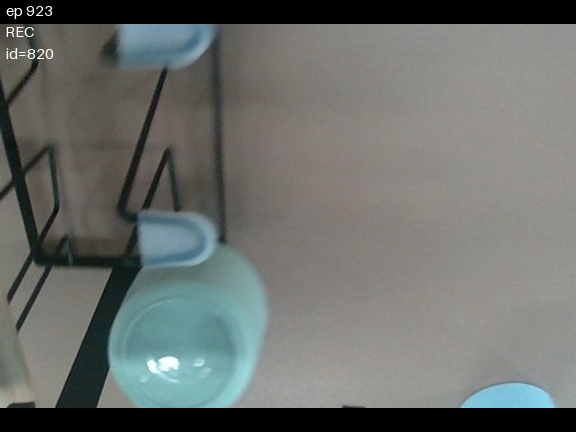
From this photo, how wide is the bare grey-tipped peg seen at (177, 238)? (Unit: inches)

1.0 in

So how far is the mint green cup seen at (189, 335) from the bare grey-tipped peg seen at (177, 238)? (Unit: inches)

2.0 in

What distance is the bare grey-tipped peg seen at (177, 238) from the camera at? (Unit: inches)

6.6 in

